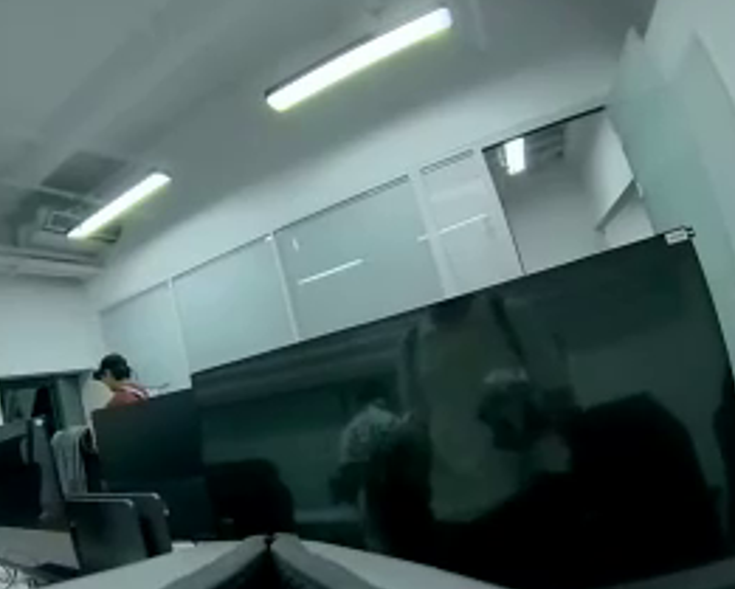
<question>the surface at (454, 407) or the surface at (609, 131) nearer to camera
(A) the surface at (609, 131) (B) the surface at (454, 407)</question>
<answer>B</answer>
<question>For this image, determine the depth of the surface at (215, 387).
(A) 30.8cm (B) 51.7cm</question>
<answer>B</answer>
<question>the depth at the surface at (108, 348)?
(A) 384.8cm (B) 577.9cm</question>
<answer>A</answer>
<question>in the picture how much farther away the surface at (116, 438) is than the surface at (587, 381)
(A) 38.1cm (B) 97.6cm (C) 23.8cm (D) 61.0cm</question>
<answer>D</answer>
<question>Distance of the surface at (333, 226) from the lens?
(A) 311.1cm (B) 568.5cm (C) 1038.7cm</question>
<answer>A</answer>
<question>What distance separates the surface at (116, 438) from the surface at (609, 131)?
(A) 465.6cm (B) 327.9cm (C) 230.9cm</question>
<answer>B</answer>
